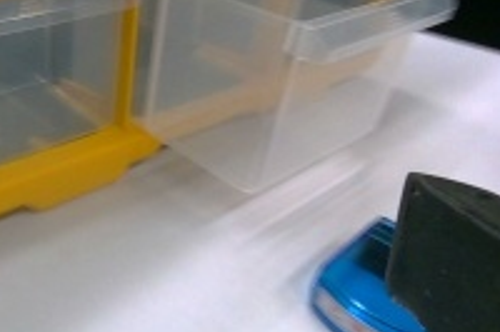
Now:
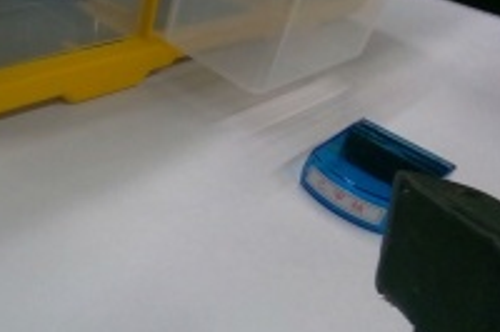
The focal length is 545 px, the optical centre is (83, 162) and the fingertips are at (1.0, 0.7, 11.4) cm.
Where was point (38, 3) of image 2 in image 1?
[7, 92]
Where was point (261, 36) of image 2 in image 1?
[259, 110]
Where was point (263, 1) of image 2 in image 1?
[262, 70]
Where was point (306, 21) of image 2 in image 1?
[310, 88]
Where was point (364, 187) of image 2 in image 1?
[387, 320]
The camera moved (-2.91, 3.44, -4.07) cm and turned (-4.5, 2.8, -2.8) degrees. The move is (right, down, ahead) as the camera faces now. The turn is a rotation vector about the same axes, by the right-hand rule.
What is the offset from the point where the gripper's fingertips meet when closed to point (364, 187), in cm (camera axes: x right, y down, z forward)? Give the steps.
In image 1: (387, 320)
Lens distortion: small
Without the rotation = (387, 320) rotated by (4.5, -2.8, 2.8) degrees = (341, 285)
Disparity in y = 285 - 187 = 98 px
Pixels from centre = 285 - 162 = 123 px
Depth = (focal length × move down - pixels from centre × move ahead) / disparity = (545 × 3.44 - 123 × (-4.07)) / 98 = (1874.8 - (-500.61)) / 98 = 2375.41 / 98 = 24.2 cm
Right of the camera = (x - centre x) × depth / focal length = (364 - 83) × 24.2 / 545 = 12.5 cm
Down from the camera = (y - centre y) × depth / focal length = (187 - 162) × 24.2 / 545 = 1.1 cm
From the fingertips = (right, down, depth) - fingertips = (12.5, 1.1, 24.2) - (1.0, 0.7, 11.4) = (11.5, 0.4, 12.8) cm
Would closing now pinch that exact spot? no
